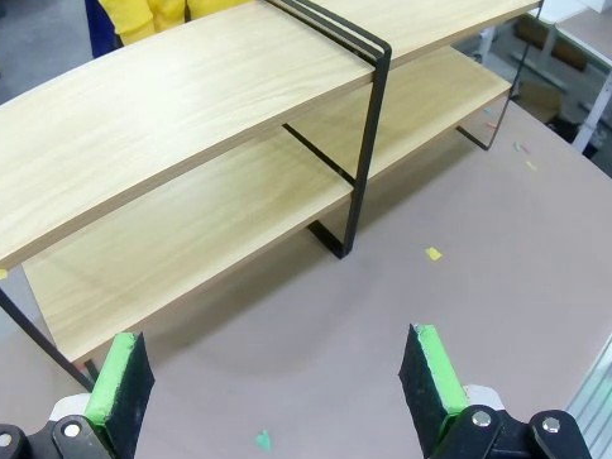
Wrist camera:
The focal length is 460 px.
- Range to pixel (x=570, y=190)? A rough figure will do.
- 83 centimeters
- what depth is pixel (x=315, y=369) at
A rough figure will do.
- 60 centimeters
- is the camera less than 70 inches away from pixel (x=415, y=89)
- yes
